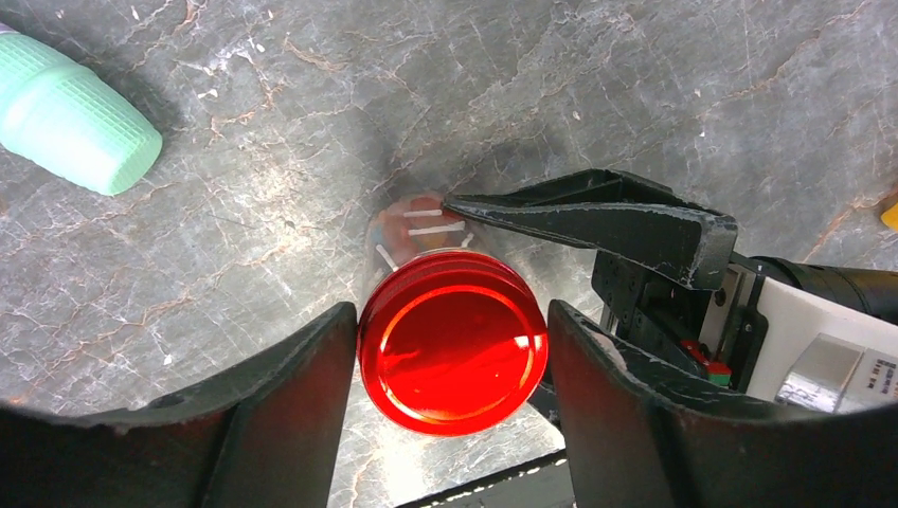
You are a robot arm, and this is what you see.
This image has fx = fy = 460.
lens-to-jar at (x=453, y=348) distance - 0.15 m
